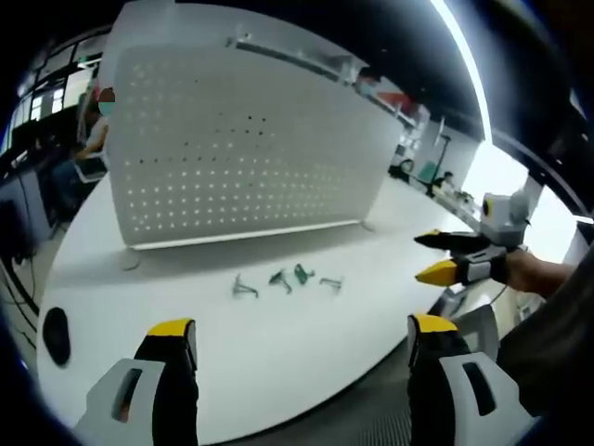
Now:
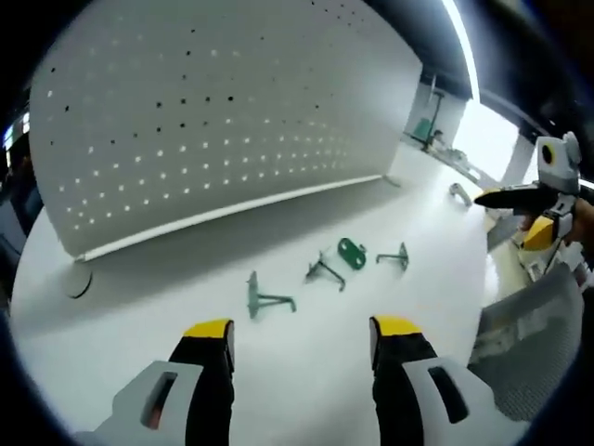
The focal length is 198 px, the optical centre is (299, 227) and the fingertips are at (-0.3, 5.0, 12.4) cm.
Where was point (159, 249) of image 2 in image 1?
[187, 252]
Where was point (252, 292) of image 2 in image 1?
[236, 282]
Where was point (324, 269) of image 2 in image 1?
[281, 280]
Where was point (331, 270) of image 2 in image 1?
[285, 281]
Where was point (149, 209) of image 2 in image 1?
[186, 229]
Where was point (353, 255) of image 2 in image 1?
[301, 275]
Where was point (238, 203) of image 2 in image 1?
[243, 232]
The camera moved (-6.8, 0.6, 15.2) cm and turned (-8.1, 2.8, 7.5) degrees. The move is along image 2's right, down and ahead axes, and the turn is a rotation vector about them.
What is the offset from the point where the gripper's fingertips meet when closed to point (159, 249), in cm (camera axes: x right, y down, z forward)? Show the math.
Match in image 1: (187, 252)
Lens distortion: too large to triangulate
Depth ≈ 18.7 cm
Right of the camera ≈ -16.4 cm
Down from the camera ≈ 2.6 cm
Offset = (right, down, depth) - fingertips = (-16.4, 2.6, 18.7) - (-0.3, 5.0, 12.4) = (-16.1, -2.4, 6.3) cm
Between the fingers? no
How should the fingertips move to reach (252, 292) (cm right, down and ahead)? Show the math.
Match in image 1: (236, 282)
Lens distortion: too large to triangulate
Depth ≈ 17.1 cm
Right of the camera ≈ -4.3 cm
Down from the camera ≈ 6.0 cm
Offset = (right, down, depth) - fingertips = (-4.3, 6.0, 17.1) - (-0.3, 5.0, 12.4) = (-4.0, 1.0, 4.7) cm
Between the fingers? no
